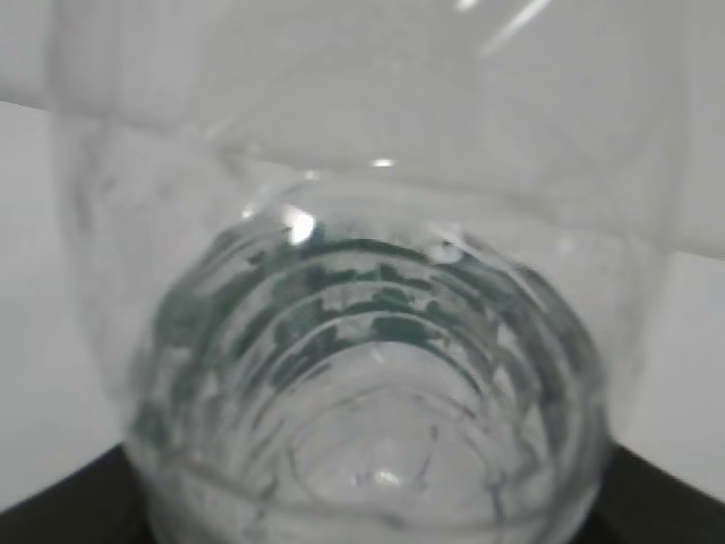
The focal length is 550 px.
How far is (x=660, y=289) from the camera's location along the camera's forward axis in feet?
1.303

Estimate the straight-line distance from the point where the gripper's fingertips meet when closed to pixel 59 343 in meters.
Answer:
0.261

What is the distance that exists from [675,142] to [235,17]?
1.076 ft

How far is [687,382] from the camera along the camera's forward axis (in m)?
0.323

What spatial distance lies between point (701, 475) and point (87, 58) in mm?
480

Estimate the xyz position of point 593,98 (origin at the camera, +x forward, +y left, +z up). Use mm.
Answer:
(403, -164, 110)

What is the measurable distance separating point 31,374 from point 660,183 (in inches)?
17.34

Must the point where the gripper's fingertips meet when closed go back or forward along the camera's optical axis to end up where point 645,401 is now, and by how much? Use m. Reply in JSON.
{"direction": "forward", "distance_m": 0.187}

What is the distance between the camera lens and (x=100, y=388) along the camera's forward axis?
0.958ft

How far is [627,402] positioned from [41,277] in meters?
0.365

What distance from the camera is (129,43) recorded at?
1.357 ft

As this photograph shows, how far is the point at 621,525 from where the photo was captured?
61 millimetres

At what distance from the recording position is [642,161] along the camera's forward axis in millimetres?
422

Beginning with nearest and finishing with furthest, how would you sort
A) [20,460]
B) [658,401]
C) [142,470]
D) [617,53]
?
[142,470]
[20,460]
[658,401]
[617,53]

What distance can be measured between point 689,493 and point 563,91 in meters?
0.374

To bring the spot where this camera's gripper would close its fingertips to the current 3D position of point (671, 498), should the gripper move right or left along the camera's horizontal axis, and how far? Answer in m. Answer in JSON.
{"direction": "right", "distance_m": 0.038}

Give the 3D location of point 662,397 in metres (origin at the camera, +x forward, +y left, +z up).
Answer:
(0.312, -0.166, -0.081)

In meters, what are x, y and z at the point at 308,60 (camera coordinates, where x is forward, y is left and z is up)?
(0.389, 0.039, 0.133)

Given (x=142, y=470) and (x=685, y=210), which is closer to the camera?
(x=142, y=470)

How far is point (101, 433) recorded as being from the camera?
0.270 metres

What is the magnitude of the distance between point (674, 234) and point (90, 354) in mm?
430

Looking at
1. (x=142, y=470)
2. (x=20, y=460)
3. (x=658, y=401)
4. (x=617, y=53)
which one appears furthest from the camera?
(x=617, y=53)

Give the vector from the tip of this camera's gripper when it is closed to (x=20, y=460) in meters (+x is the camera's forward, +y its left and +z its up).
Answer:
(0.133, 0.155, -0.070)

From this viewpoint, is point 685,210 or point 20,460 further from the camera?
point 685,210

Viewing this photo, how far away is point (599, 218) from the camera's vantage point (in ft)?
1.397

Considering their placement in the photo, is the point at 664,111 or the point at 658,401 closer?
the point at 658,401

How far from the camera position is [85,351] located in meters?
0.313
